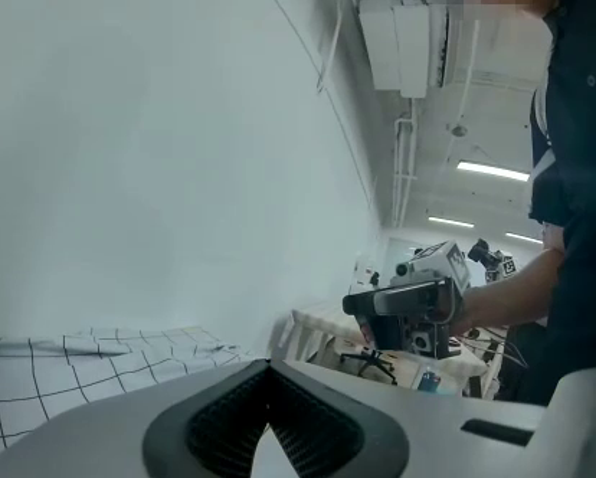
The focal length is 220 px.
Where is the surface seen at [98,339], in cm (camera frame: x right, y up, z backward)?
(-44.2, -22.5, -33.4)

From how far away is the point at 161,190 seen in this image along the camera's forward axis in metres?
0.503

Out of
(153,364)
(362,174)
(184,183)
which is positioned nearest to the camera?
(153,364)

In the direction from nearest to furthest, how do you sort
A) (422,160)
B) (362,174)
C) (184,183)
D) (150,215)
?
(150,215) < (184,183) < (362,174) < (422,160)

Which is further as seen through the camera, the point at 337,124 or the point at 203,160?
the point at 337,124

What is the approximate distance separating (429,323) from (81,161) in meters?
0.677

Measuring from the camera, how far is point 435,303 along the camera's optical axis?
249 mm

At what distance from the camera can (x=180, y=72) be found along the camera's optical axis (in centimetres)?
47.6

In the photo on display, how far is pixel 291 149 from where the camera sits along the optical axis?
3.538 feet

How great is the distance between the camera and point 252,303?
38.36 inches

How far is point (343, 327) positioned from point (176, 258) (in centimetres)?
86.0

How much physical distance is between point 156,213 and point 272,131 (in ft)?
2.091

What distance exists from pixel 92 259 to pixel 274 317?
3.288ft

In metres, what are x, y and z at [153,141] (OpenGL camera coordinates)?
(-0.360, 0.257, -0.456)

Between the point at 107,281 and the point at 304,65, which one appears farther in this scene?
the point at 304,65

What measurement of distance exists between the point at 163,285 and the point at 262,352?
0.826m

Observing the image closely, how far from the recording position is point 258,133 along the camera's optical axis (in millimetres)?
827

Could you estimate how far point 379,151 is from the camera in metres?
3.566

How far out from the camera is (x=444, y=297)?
0.825ft

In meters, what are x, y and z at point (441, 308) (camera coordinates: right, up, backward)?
(0.184, -0.085, -0.248)

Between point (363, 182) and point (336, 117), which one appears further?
point (363, 182)

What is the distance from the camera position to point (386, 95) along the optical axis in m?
2.540

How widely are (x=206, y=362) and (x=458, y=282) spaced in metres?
0.506
